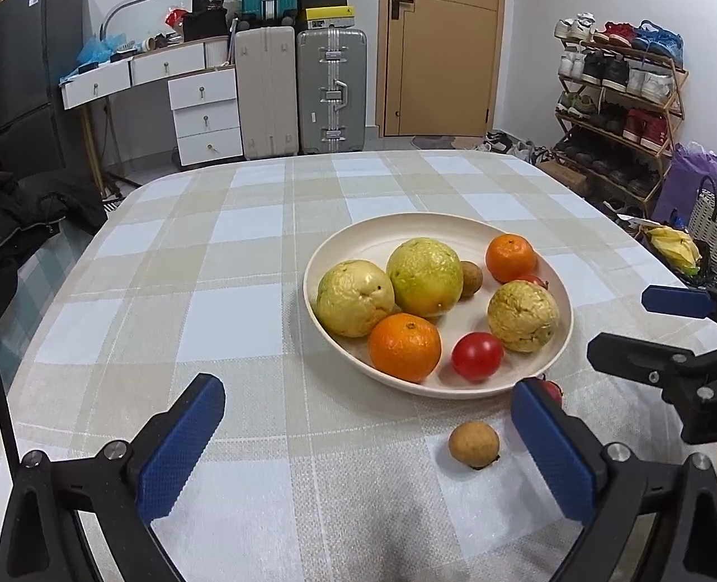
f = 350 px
Of the two, the spot at (84, 269) and the spot at (533, 155), the farther is the spot at (533, 155).
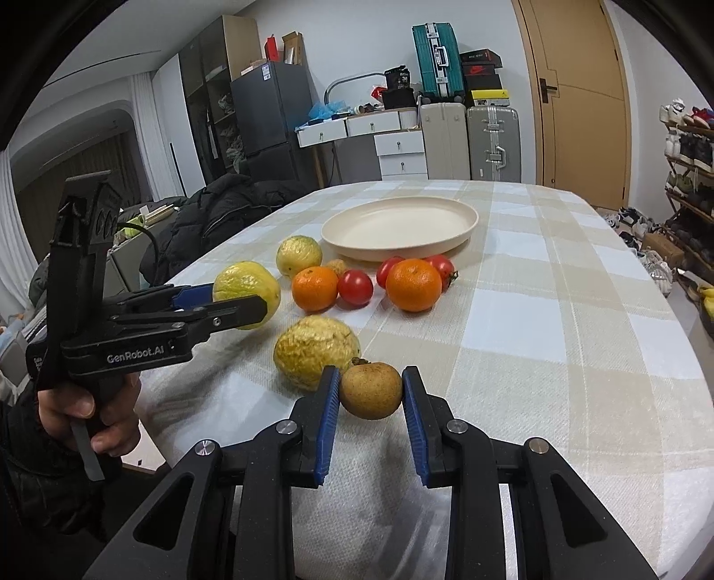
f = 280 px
Of the two, the spot at (163, 169) and the spot at (375, 125), the farther is the spot at (163, 169).
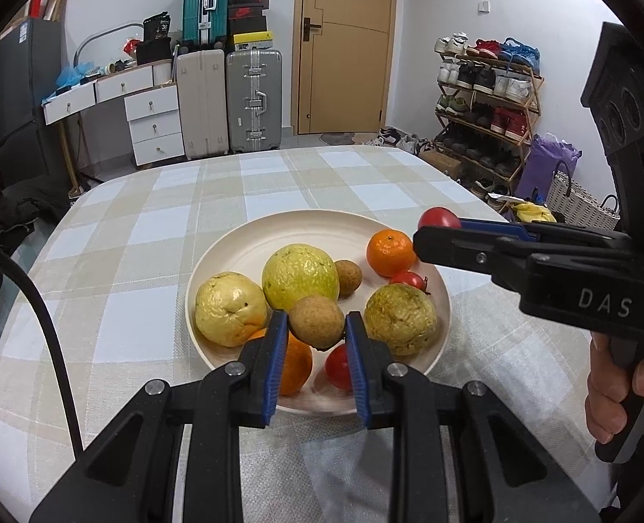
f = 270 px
Of the two, the spot at (451, 263) and the spot at (469, 146), the farther is the spot at (469, 146).
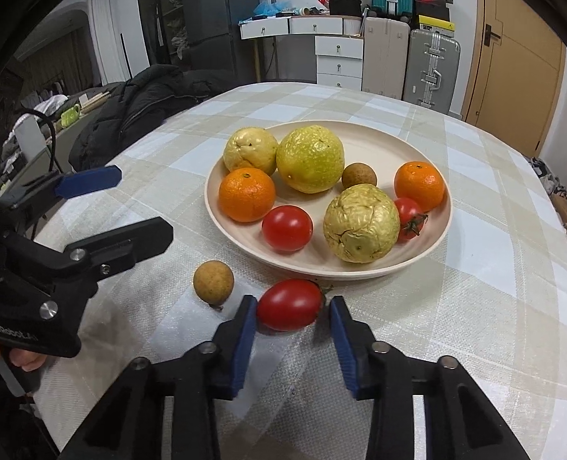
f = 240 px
Of the two, the spot at (299, 446) and the spot at (301, 158), the farther is the spot at (301, 158).
